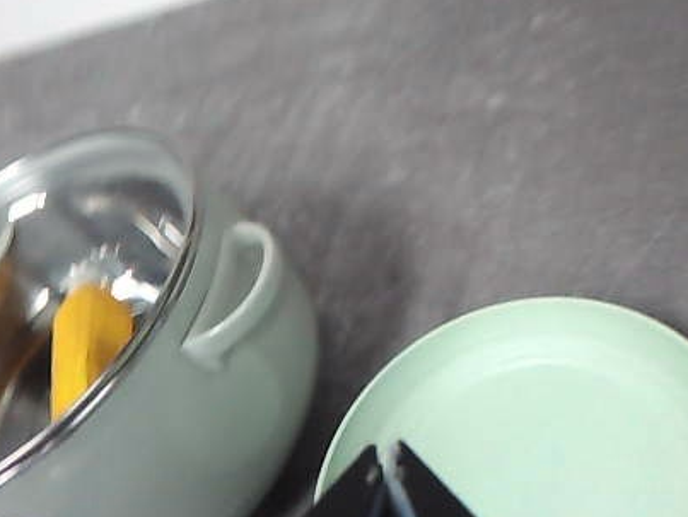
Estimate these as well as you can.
the spot at pixel <393, 328> depth value (cm) ... 46
the spot at pixel <405, 347> z-depth (cm) ... 44
range to the spot at pixel <241, 77> (cm) ... 75
